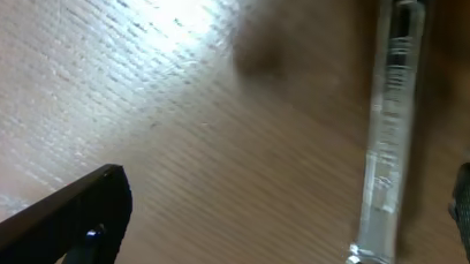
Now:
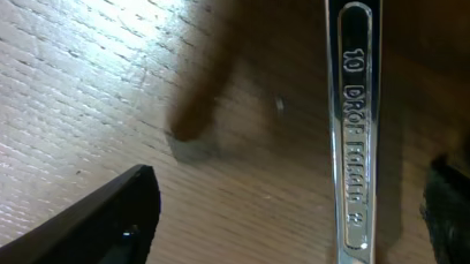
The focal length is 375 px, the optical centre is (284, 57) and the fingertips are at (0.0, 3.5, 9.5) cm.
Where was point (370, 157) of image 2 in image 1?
[404, 128]
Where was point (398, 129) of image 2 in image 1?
[427, 111]
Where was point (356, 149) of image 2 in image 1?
[392, 119]
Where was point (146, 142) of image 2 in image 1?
[215, 79]
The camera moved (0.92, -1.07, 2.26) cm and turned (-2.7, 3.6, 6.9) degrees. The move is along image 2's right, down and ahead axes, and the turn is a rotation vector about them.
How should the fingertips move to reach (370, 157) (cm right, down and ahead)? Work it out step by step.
Same point in image 1: (404, 128)
Lens distortion: small
Without the rotation = (404, 128) rotated by (2.7, -3.6, -6.9) degrees = (384, 96)
Disparity in y = 96 - 157 = -61 px
Pixels from centre = 96 - 57 = 39 px
Depth = (focal length · move down - pixels from centre · move ahead) / disparity = (375 · (-1.07) - 39 · 2.26) / (-61) = (-401.25 - 88.14) / (-61) = -489.39 / (-61) = 8.0 cm
Right of the camera = (x - centre x) · depth / focal length = (370 - 284) · 8.0 / 375 = 1.8 cm
Down from the camera = (y - centre y) · depth / focal length = (157 - 57) · 8.0 / 375 = 2.1 cm
From the fingertips = (right, down, depth) - fingertips = (1.8, 2.1, 8.0) - (0.0, 3.5, 9.5) = (1.8, -1.4, -1.5) cm
Between the fingers? no
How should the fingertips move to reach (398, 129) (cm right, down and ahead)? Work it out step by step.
Same point in image 1: (427, 111)
Lens distortion: small
Without the rotation = (427, 111) rotated by (2.7, -3.6, -6.9) degrees = (404, 76)
Disparity in y = 76 - 129 = -53 px
Pixels from centre = 76 - 57 = 19 px
Depth = (focal length · move down - pixels from centre · move ahead) / disparity = (375 · (-1.07) - 19 · 2.26) / (-53) = (-401.25 - 42.94) / (-53) = -444.19 / (-53) = 8.4 cm
Right of the camera = (x - centre x) · depth / focal length = (398 - 284) · 8.4 / 375 = 2.6 cm
Down from the camera = (y - centre y) · depth / focal length = (129 - 57) · 8.4 / 375 = 1.6 cm
From the fingertips = (right, down, depth) - fingertips = (2.6, 1.6, 8.4) - (0.0, 3.5, 9.5) = (2.6, -1.9, -1.1) cm
Between the fingers? no
